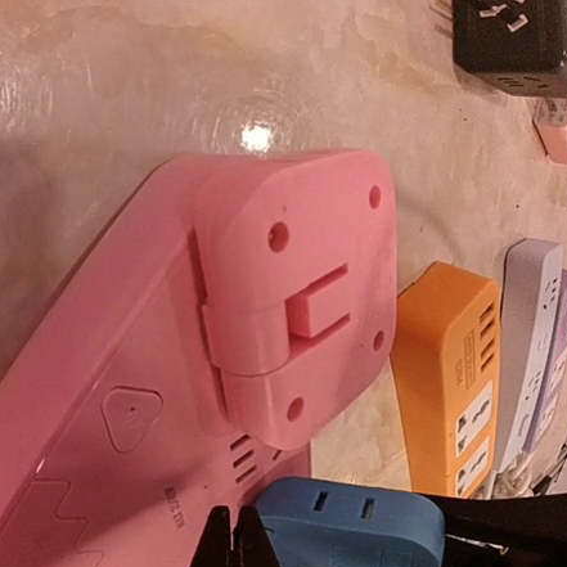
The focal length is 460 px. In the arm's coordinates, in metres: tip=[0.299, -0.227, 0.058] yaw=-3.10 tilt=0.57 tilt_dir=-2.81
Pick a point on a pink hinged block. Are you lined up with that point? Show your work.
Pink hinged block: at (226, 319)
Where the gripper would land: (200, 487)
Gap right in the image ≈ 0.004 m
Gap up in the image ≈ 0.047 m
Image right, in the arm's axes = (cos(yaw), sin(yaw)) = (cos(-3.10), sin(-3.10)) = (-0.999, -0.042)
Image up, in the arm's axes = (-sin(yaw), cos(yaw)) = (0.042, -0.999)
Move = gap right × image right + gap up × image up = 0.004 × (-0.999, -0.042) + 0.047 × (0.042, -0.999) = (-0.002, -0.047) m
Goal = tip + move = (0.299, -0.227) + (-0.002, -0.047) = (0.297, -0.274) m
Length of the move = √((-0.002)² + (-0.047)²) = 0.047 m
Lined up (within 0.02 m)? 0.047 ≥ 0.02, so no
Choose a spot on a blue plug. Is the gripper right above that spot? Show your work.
Blue plug: at (351, 544)
Where the gripper would land: (200, 487)
Gap right in the image ≈ 0.027 m
Gap up in the image ≈ -0.012 m
Image right, in the arm's axes = (cos(yaw), sin(yaw)) = (cos(-3.10), sin(-3.10)) = (-0.999, -0.042)
Image up, in the arm's axes = (-sin(yaw), cos(yaw)) = (0.042, -0.999)
Move = gap right × image right + gap up × image up = 0.027 × (-0.999, -0.042) + (-0.012) × (0.042, -0.999) = (-0.027, 0.011) m
Goal = tip + move = (0.299, -0.227) + (-0.027, 0.011) = (0.272, -0.216) m
Length of the move = √((-0.027)² + 0.011²) = 0.029 m
Lined up (within 0.02 m)? 0.029 ≥ 0.02, so no
